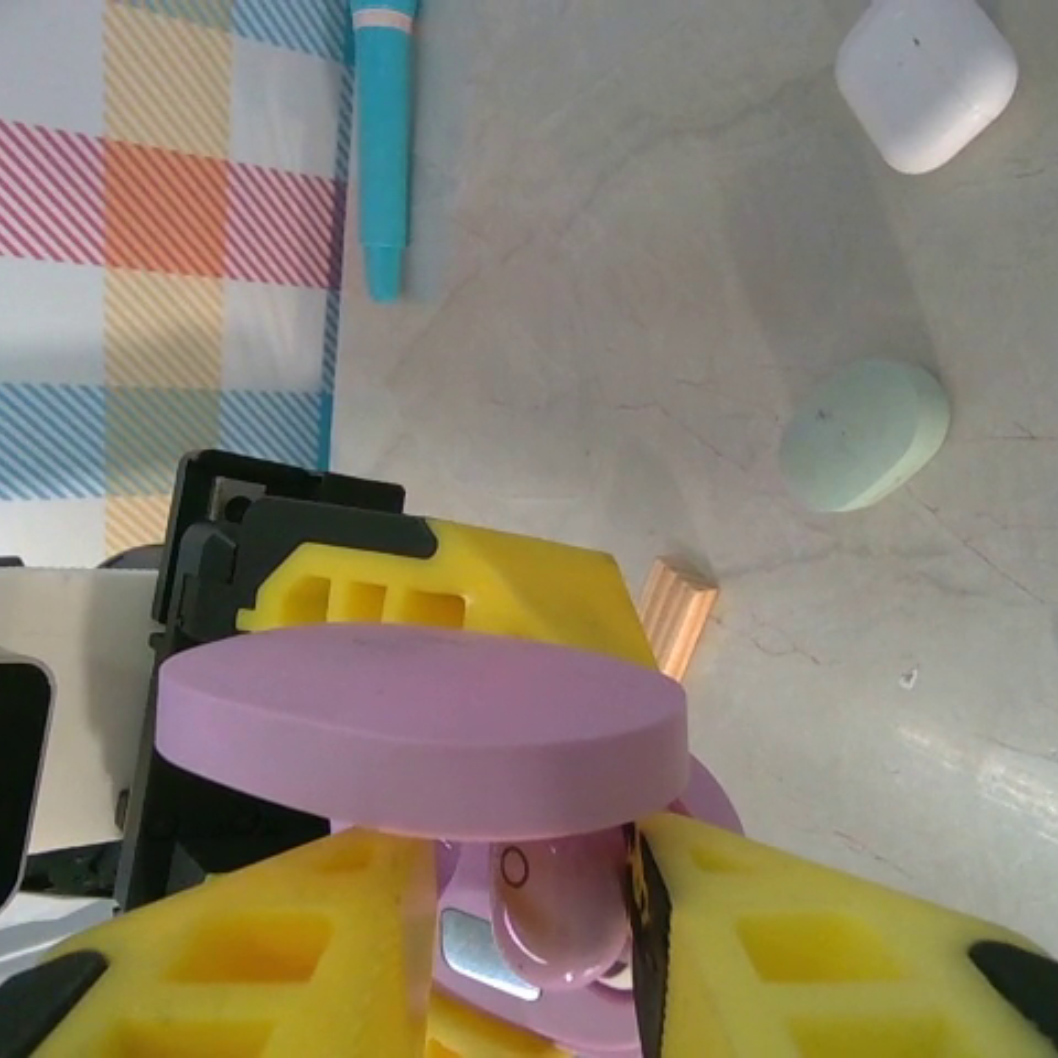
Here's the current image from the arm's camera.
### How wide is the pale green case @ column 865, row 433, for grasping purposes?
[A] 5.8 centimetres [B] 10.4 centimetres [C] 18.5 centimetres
A

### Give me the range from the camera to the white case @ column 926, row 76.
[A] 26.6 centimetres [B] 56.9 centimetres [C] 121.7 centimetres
A

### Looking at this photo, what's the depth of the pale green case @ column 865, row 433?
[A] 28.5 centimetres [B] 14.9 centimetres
A

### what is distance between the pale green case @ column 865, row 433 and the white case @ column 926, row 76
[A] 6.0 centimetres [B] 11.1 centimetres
B

